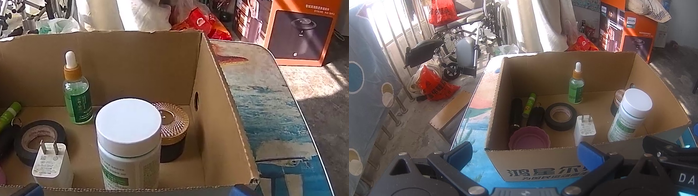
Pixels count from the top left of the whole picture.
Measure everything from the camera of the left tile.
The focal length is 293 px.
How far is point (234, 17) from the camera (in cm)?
164.7
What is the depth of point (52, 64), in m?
0.370
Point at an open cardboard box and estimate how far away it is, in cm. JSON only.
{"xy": [225, 99], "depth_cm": 24.9}
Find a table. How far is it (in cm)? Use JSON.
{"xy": [280, 122], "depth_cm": 39.0}
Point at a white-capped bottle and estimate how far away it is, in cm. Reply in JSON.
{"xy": [128, 145], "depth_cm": 21.8}
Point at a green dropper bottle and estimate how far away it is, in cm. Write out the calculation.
Pixel: (77, 95)
Edges: (63, 89), (89, 85)
Size in the image = √((89 - 63)² + (89 - 85)²) = 26 px
Real size ≈ 3.3 cm
Depth = focal length × real size / size in the image = 293 × 3.3 / 26 = 37.2 cm
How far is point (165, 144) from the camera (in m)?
0.318
